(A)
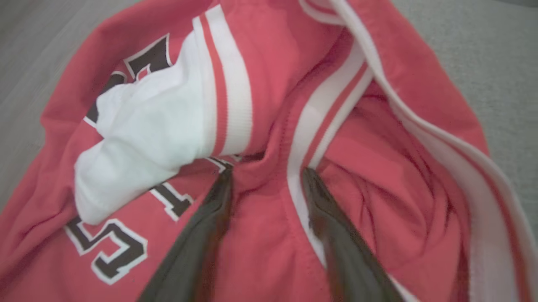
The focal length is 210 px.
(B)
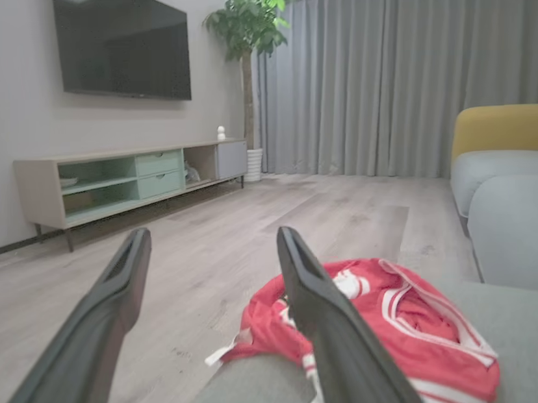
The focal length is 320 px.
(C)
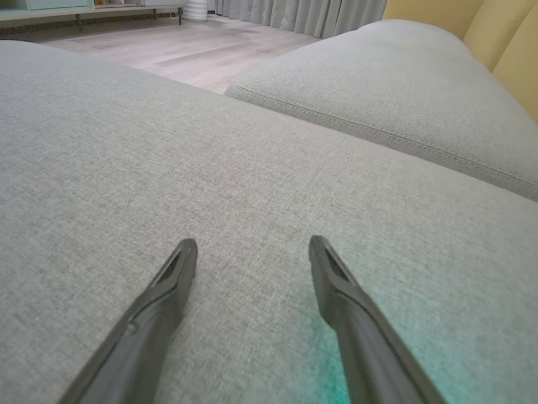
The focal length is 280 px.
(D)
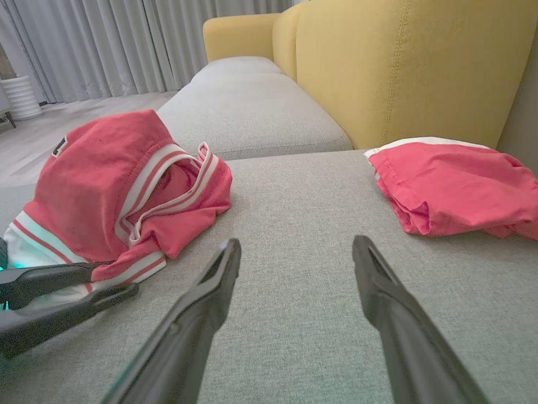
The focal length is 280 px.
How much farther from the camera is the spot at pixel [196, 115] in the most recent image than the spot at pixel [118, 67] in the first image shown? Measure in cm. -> 60.6 centimeters
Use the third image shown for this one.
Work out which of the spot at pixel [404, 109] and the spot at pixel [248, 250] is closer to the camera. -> The spot at pixel [248, 250]
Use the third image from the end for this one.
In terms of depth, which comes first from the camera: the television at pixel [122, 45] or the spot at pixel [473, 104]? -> The television at pixel [122, 45]
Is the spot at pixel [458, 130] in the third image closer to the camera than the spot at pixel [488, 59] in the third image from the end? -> Yep
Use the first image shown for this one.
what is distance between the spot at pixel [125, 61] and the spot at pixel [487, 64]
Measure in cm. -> 24.9 centimeters
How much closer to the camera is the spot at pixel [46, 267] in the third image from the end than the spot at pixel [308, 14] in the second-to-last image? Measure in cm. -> 189.7 centimeters
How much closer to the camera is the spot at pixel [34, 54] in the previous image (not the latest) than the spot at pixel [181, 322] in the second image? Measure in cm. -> 71.7 centimeters
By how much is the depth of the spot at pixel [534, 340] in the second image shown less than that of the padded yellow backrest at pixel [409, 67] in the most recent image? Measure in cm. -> 16.3 centimeters
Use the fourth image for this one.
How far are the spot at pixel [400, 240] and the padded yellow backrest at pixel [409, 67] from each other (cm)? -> 41.9 centimeters
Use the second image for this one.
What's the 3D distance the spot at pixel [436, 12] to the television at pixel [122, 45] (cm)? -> 301.8 centimeters
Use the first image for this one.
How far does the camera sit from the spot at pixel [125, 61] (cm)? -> 15.2 centimeters
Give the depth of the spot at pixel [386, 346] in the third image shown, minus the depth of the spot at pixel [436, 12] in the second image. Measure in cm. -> -331.3 centimeters
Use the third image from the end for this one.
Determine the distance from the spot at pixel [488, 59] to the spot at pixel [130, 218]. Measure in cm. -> 356.7 centimeters
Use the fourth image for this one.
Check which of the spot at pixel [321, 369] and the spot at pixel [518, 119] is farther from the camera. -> The spot at pixel [518, 119]
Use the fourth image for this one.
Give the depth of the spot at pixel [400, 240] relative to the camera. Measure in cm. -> 24.1 centimeters
